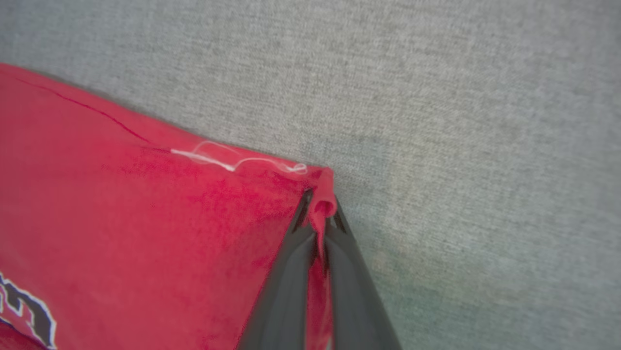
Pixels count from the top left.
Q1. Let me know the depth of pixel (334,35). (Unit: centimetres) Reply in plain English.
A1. The depth of pixel (334,35) is 9.2 centimetres.

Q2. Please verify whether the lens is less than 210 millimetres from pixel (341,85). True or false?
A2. True

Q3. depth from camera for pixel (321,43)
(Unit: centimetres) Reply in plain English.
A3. Seen from the camera, pixel (321,43) lies at a depth of 9.3 centimetres.

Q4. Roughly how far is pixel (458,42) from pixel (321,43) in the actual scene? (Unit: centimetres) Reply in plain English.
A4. In the real scene, pixel (458,42) and pixel (321,43) are separated by 5.1 centimetres, point to point.

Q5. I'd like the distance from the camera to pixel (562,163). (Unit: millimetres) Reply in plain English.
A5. Along the camera's viewing axis, pixel (562,163) is 82 millimetres out.

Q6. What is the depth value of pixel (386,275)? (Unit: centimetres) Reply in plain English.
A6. The distance from the camera to pixel (386,275) is 9.5 centimetres.

